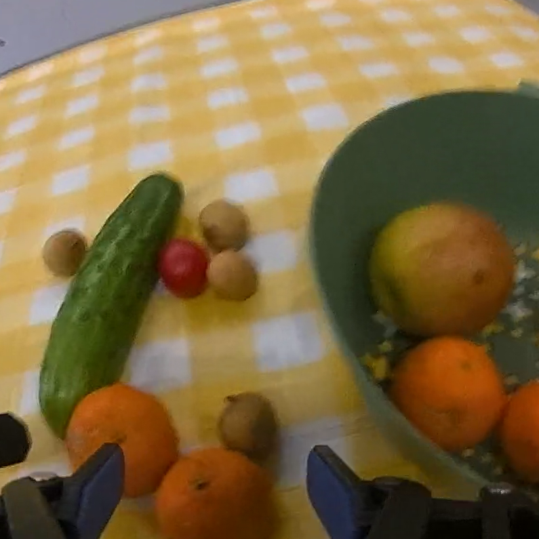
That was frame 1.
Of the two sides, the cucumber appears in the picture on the left.
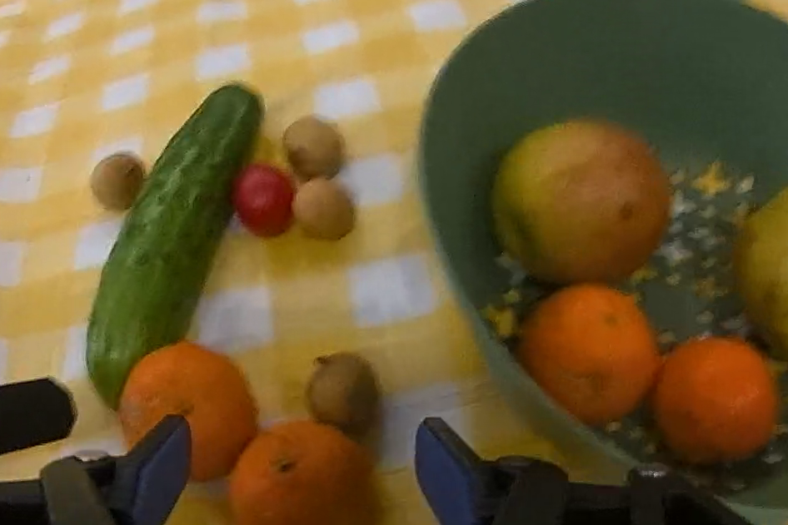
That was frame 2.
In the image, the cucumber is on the left.
